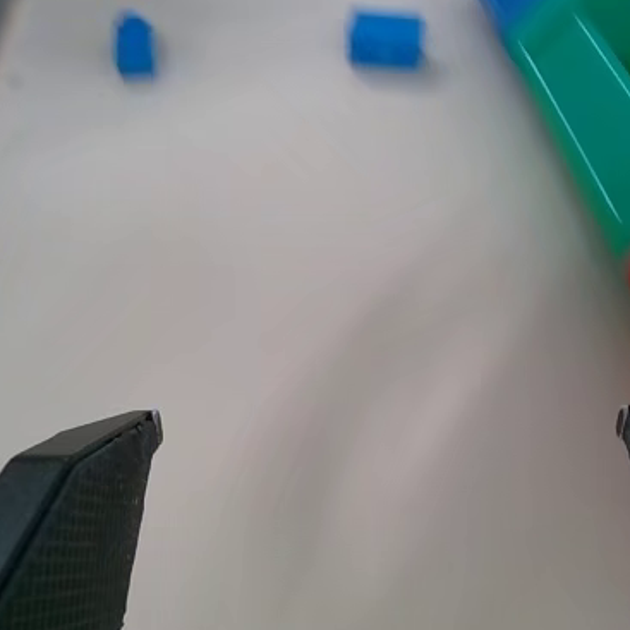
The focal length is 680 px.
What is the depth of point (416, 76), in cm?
29.8
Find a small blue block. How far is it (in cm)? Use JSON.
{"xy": [383, 40], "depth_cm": 28.8}
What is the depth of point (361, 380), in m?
0.202
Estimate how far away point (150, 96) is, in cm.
28.1
